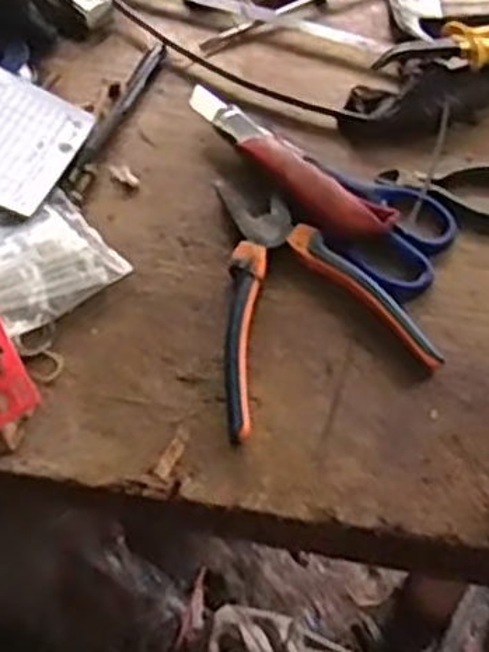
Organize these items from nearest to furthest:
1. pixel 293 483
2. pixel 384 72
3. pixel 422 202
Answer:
pixel 293 483 < pixel 422 202 < pixel 384 72

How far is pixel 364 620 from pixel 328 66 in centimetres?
47.1

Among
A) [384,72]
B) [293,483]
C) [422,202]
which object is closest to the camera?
[293,483]

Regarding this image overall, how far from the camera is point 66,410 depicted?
580 millimetres

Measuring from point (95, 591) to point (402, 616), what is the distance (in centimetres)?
26.1

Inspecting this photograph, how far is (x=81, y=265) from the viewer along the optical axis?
2.012 feet

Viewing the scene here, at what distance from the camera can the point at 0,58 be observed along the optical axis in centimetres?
69.2

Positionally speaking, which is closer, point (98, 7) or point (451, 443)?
point (451, 443)

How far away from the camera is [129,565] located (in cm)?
83.8

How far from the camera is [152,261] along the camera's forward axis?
24.64 inches

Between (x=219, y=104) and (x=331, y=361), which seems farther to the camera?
(x=219, y=104)

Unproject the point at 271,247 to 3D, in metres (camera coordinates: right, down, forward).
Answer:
(0.018, -0.053, 0.609)

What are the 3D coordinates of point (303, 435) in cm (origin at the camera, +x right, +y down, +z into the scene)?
(3.5, 6.1, 55.8)

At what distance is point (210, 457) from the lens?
56.0 centimetres

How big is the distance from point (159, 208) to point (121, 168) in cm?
4.5

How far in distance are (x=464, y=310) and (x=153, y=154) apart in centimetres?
25.0

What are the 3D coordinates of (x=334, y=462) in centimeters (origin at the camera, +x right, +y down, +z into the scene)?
(5.2, 7.5, 55.0)

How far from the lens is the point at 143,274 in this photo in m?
0.622

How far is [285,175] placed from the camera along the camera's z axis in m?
0.620

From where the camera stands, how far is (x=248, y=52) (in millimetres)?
706

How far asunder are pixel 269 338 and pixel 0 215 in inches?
7.93

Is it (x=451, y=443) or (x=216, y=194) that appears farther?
(x=216, y=194)

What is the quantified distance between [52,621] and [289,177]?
1.424 feet
